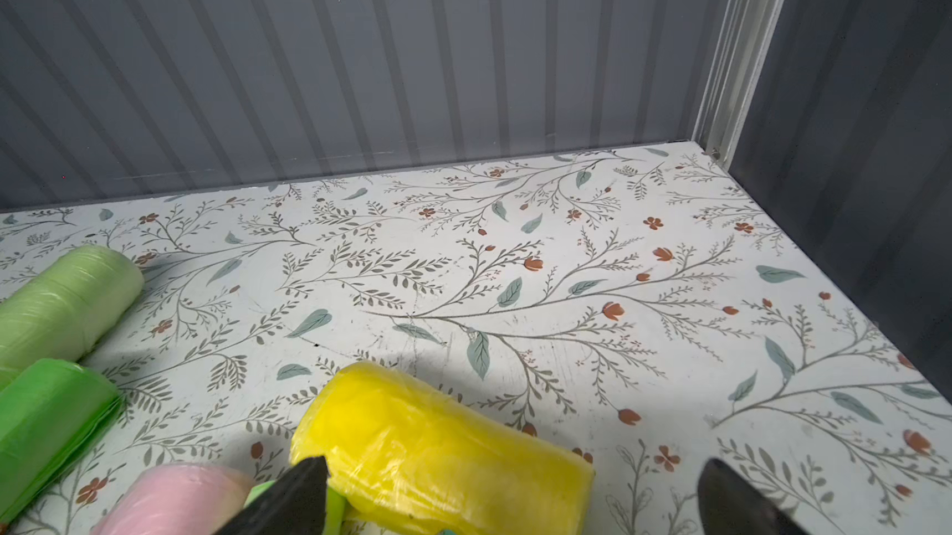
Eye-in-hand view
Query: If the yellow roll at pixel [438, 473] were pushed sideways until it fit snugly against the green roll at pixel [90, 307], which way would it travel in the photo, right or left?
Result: Left.
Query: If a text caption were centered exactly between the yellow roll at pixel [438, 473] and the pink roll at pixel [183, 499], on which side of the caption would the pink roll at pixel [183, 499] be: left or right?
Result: Left.
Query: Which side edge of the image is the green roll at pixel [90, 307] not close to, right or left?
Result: Right.
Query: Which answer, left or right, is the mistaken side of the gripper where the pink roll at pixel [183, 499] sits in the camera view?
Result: Right.
